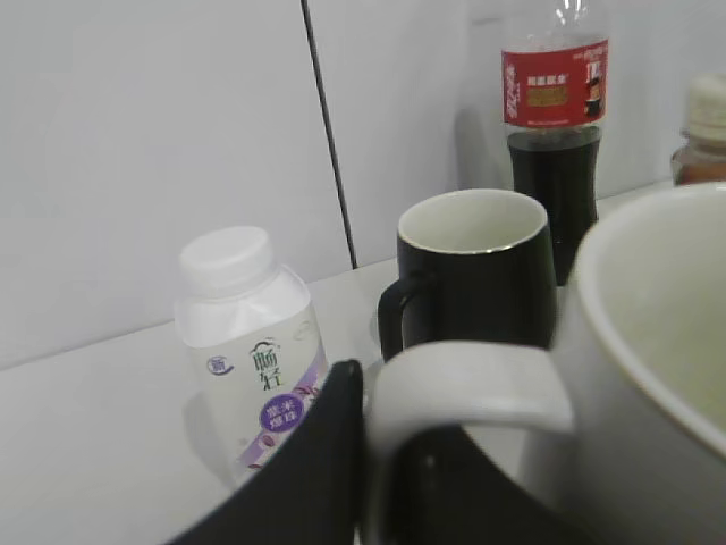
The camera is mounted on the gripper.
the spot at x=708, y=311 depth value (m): 0.115
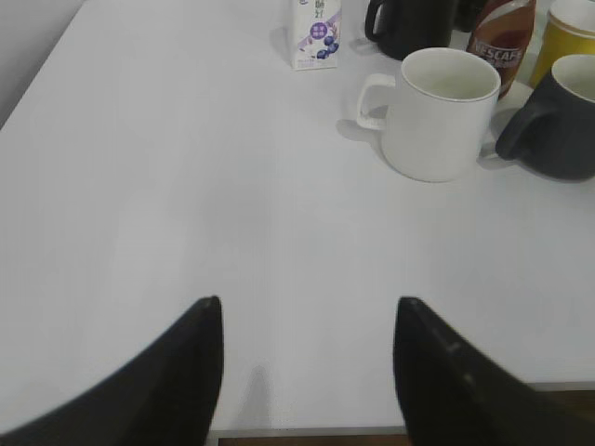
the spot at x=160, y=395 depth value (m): 0.075
